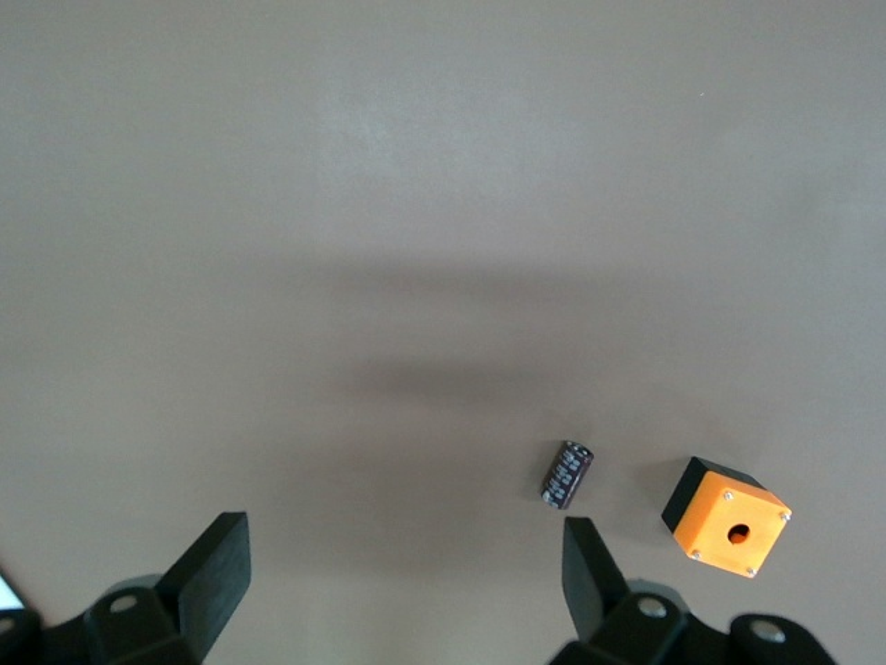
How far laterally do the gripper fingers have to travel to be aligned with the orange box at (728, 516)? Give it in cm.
27.3 centimeters to the right.
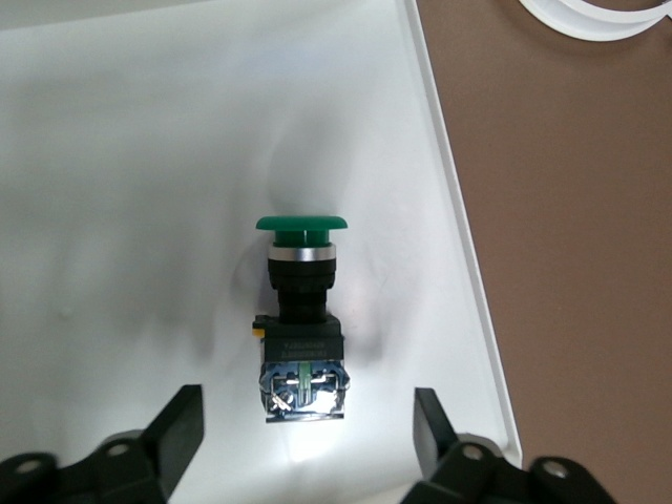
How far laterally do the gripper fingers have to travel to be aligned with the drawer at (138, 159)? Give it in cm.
8.9 centimeters to the left.
